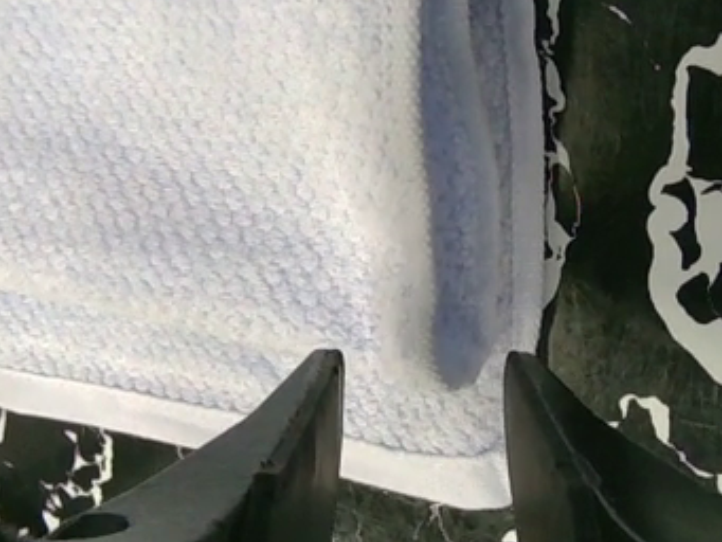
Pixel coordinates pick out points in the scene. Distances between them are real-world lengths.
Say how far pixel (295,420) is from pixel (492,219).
6.1 cm.
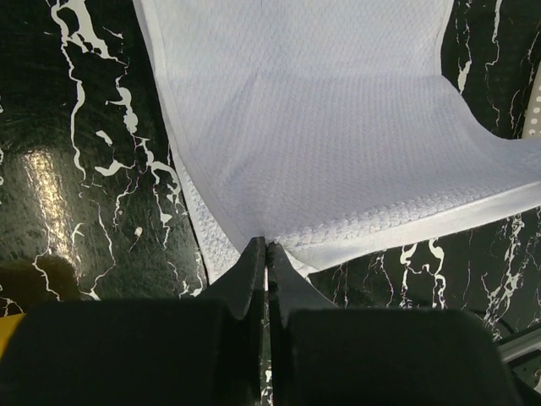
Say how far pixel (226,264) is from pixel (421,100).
20.5 cm.
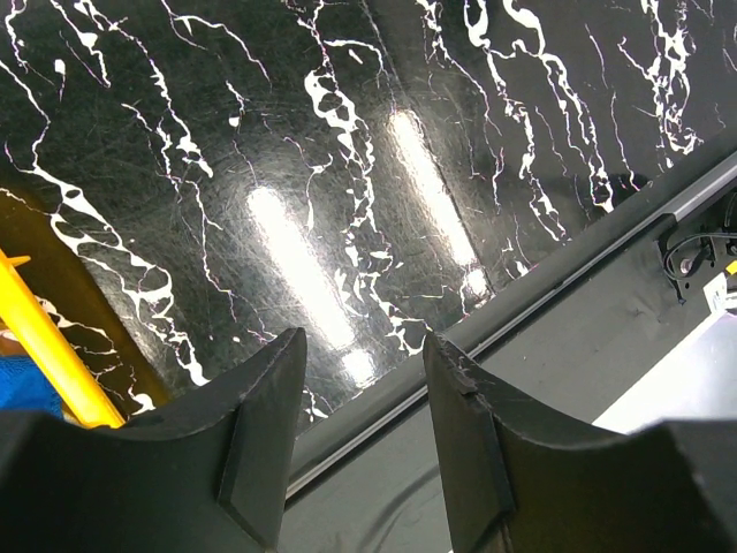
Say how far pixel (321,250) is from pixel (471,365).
20.2 cm.
